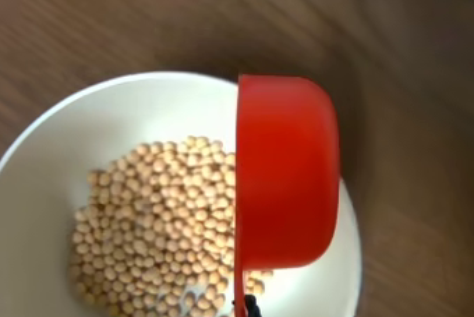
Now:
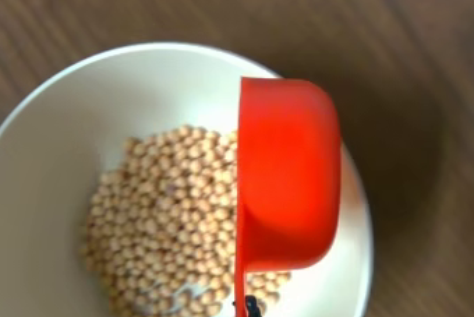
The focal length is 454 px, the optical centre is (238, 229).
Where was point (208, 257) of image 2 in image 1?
[200, 257]
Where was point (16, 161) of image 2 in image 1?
[2, 228]
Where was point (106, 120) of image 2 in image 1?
[70, 162]
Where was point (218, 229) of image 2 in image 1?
[202, 230]
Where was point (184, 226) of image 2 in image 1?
[170, 237]
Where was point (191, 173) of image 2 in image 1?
[162, 187]
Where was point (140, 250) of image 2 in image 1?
[135, 272]
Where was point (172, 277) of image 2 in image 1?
[172, 285]
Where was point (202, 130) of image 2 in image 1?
[159, 144]
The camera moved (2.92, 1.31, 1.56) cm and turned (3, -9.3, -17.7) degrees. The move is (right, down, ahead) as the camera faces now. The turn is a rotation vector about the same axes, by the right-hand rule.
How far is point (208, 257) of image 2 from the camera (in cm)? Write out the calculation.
Match in image 1: (200, 257)
Lens distortion: small
Without the rotation = (200, 257) rotated by (-3, 9.3, 17.7) degrees = (262, 279)
Disparity in x = 262 - 208 = 54 px
Pixels from centre = 262 - 238 = 24 px
Depth = (focal length × move right - pixels from centre × move ahead) / disparity = (454 × 2.92 - 24 × 1.56) / 54 = (1325.68 - 37.44) / 54 = 1288.24 / 54 = 23.9 cm
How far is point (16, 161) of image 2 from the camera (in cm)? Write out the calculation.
Match in image 1: (2, 228)
Lens distortion: small
Without the rotation = (2, 228) rotated by (-3, 9.3, 17.7) degrees = (95, 195)
Disparity in x = 95 - 16 = 79 px
Pixels from centre = 95 - 238 = -143 px
Depth = (focal length × move right - pixels from centre × move ahead) / disparity = (454 × 2.92 - (-143) × 1.56) / 79 = (1325.68 - (-223.08)) / 79 = 1548.76 / 79 = 19.6 cm
